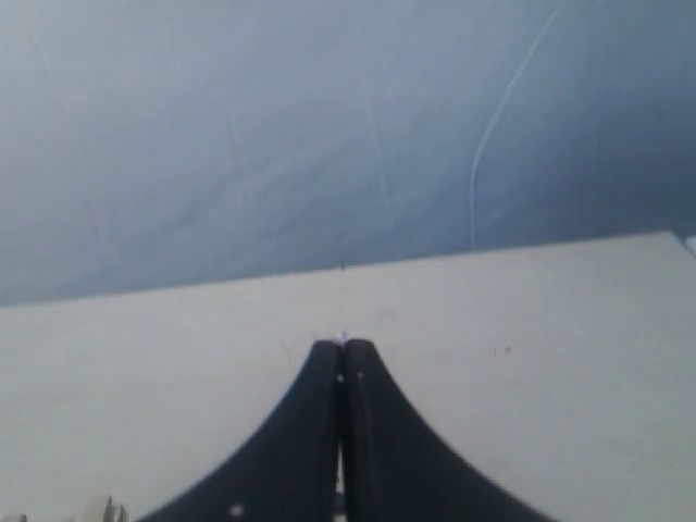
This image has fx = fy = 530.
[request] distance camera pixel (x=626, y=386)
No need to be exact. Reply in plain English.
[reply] From where the picture was taken, pixel (x=626, y=386) is about 51 centimeters away.
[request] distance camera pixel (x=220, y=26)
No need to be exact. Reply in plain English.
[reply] The distance between the lens and pixel (x=220, y=26) is 72 centimeters.
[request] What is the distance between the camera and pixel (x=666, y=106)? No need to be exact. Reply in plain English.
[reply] Pixel (x=666, y=106) lies at roughly 77 centimeters from the camera.
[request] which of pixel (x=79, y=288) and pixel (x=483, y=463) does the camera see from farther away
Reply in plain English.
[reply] Of pixel (x=79, y=288) and pixel (x=483, y=463), the one farther from the camera is pixel (x=79, y=288).
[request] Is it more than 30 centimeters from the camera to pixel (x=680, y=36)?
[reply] Yes.
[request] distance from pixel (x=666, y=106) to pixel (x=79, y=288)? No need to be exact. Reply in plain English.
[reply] Between pixel (x=666, y=106) and pixel (x=79, y=288), the distance is 96 centimeters.
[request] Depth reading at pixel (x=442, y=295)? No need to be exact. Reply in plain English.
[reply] The distance from the camera to pixel (x=442, y=295) is 66 centimeters.
